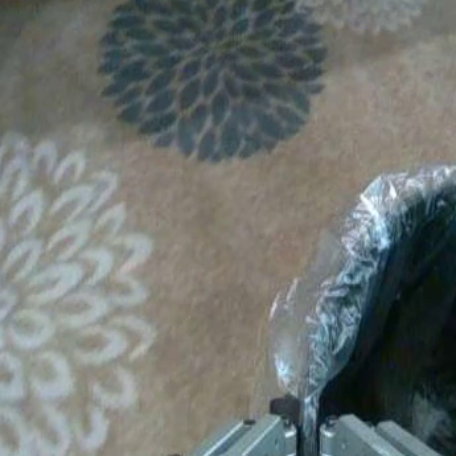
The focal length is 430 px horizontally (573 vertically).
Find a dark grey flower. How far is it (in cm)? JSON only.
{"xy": [212, 57], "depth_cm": 69.5}
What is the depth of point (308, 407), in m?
0.167
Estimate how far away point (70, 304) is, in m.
0.511
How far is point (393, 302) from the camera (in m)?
0.219
